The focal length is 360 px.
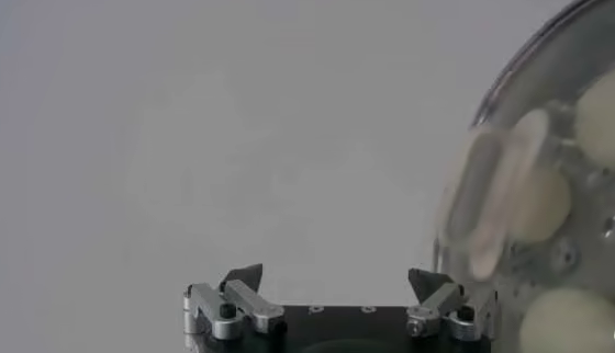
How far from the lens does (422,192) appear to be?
587 mm

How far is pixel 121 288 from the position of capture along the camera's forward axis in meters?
0.63

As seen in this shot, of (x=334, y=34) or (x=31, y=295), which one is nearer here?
(x=334, y=34)

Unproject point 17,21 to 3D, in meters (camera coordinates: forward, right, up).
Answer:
(0.547, -0.427, 0.228)

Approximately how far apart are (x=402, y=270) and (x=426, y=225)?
89 mm

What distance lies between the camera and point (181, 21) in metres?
0.54

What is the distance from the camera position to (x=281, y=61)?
540 millimetres

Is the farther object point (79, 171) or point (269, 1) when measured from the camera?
point (79, 171)

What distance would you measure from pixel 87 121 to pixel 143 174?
11.8 cm

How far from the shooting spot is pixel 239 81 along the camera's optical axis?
0.55 m

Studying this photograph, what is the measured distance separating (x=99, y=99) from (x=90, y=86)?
0.02m

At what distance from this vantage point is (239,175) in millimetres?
586

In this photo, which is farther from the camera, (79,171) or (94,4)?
(79,171)

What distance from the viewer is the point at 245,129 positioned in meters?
0.57

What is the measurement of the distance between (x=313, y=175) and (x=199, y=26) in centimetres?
27.9

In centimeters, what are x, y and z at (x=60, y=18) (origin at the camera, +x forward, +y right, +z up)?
(55.1, -36.7, 23.6)

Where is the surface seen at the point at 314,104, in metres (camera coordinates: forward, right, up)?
(0.558, 0.012, 0.110)

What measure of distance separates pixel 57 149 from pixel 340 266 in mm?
503

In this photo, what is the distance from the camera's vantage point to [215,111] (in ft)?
1.84

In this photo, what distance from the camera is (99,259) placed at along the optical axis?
2.044 feet

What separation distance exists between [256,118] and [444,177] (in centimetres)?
31.4
